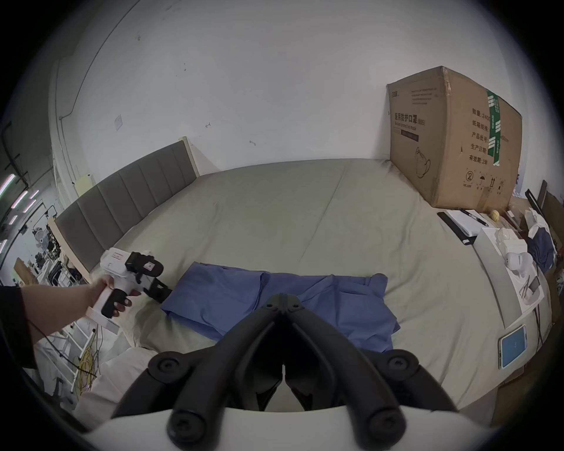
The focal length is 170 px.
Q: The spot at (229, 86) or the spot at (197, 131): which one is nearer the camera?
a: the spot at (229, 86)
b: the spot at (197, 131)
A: a
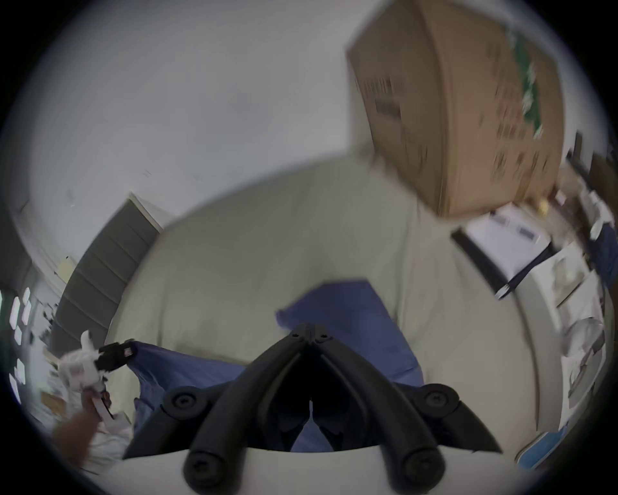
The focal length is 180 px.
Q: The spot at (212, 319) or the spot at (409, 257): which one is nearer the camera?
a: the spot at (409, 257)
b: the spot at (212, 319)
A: a
